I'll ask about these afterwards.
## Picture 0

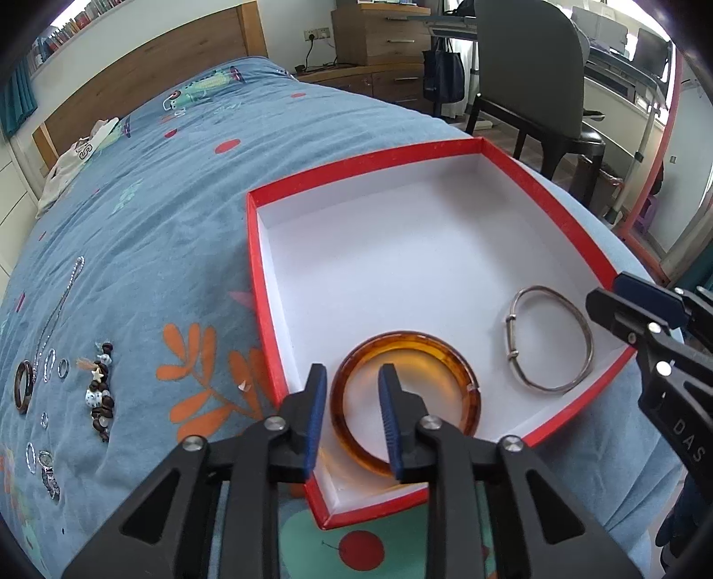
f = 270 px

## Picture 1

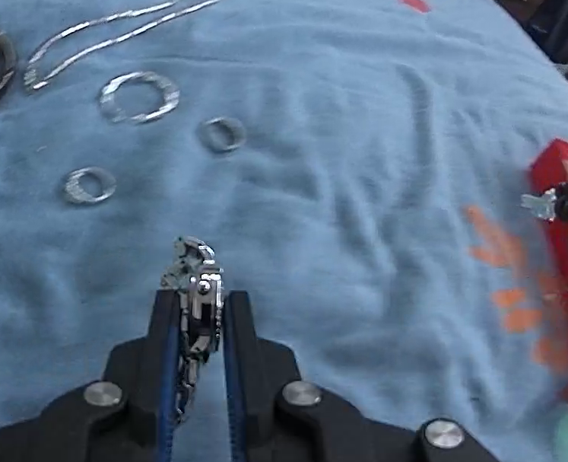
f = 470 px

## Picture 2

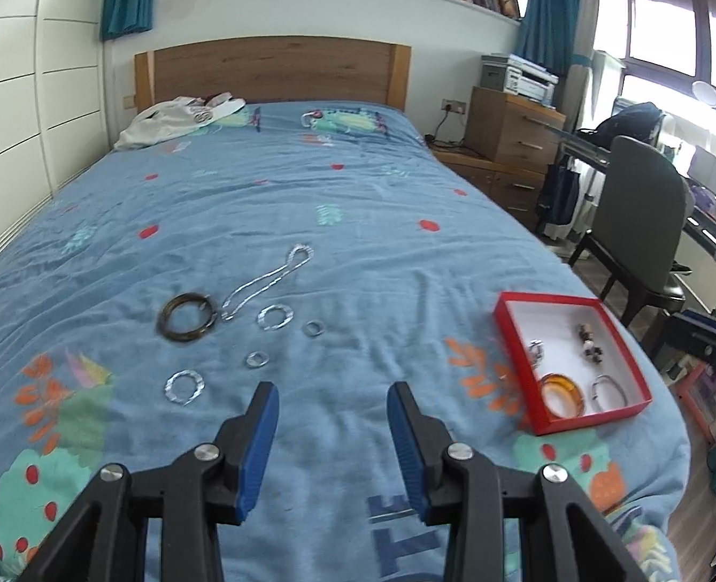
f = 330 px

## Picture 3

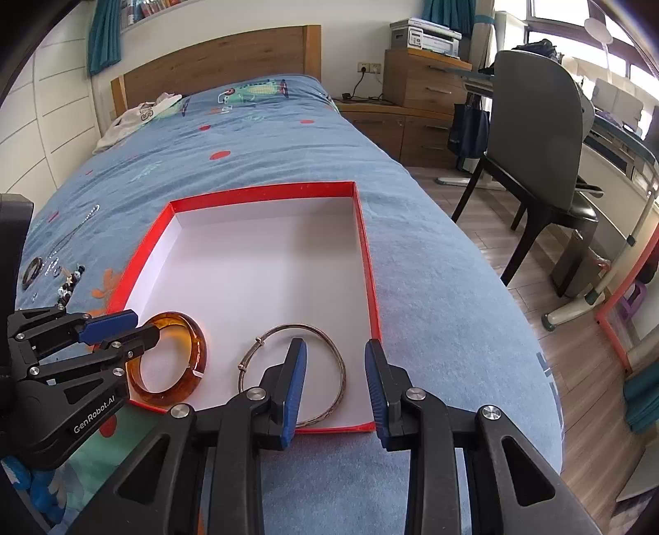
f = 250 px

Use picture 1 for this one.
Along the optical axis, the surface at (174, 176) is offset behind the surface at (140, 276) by 3.2 centimeters.
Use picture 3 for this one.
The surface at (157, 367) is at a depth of 14.9 centimeters.
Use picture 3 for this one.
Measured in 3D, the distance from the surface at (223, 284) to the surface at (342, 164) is 26.0 centimeters.
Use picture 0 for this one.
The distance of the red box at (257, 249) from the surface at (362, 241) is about 7.3 centimeters.
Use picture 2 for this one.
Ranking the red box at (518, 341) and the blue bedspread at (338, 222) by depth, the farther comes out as the blue bedspread.
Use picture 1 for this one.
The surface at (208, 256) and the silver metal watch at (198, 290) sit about 1.0 centimeters from each other.
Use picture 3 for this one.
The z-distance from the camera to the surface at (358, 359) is 15.7 centimeters.
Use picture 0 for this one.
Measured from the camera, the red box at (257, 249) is 15.5 centimeters away.
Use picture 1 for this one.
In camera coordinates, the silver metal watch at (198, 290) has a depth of 11.5 centimeters.
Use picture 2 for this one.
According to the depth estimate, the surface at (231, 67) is 137.3 centimeters from the camera.
